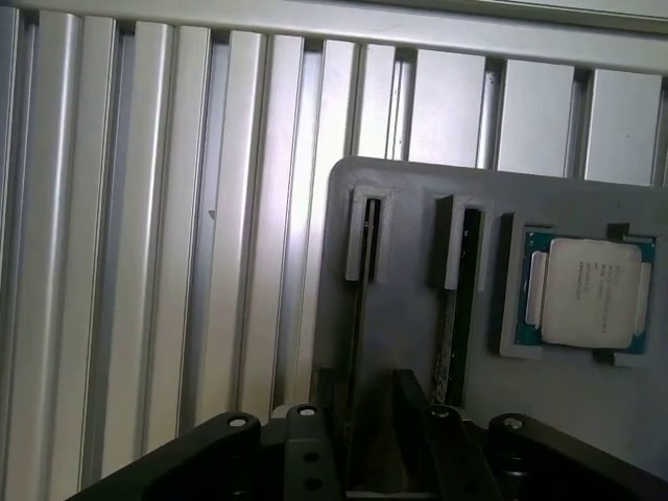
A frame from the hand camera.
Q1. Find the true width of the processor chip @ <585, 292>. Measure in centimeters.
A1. Approx. 4 cm

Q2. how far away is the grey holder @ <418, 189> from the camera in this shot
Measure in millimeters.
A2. Approx. 171 mm

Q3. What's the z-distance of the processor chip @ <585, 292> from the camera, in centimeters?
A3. Approx. 16 cm

